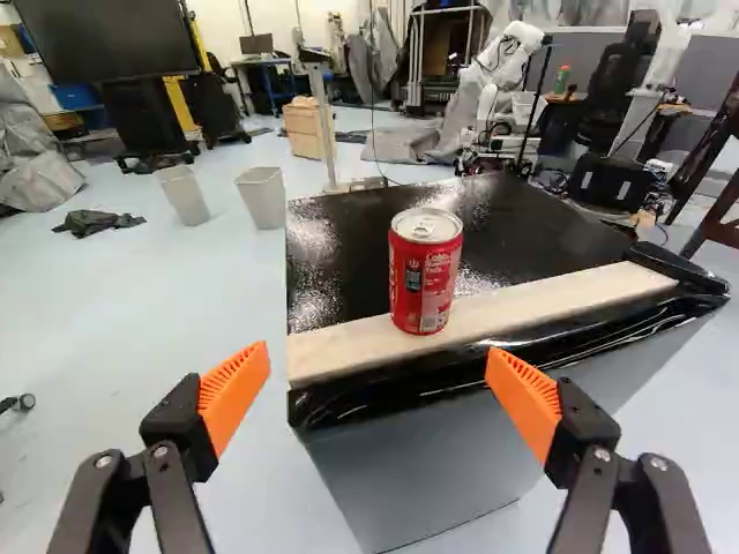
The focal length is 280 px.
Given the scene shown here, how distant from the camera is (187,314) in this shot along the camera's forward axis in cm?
140.0

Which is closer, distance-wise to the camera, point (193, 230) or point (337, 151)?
point (193, 230)

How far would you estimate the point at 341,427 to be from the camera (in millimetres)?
227

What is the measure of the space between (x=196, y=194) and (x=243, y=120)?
4.868 metres

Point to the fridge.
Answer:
[404, 472]

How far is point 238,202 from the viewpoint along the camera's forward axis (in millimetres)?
2503

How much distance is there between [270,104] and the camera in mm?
5870

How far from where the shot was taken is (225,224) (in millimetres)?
2167

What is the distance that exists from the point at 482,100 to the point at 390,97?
593.6cm

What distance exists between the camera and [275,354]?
119.6cm

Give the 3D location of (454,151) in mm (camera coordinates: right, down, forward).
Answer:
(782, -1450, 2938)

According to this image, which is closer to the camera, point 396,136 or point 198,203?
point 198,203

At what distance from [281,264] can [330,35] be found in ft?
25.308

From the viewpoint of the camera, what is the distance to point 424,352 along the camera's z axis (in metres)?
0.254

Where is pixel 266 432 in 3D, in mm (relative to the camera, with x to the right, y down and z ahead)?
(-395, 498, 944)

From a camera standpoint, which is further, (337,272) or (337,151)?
(337,151)

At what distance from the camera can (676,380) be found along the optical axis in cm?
105.1

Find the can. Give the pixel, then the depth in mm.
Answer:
[426,274], 210 mm

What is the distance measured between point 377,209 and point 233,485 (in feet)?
3.019
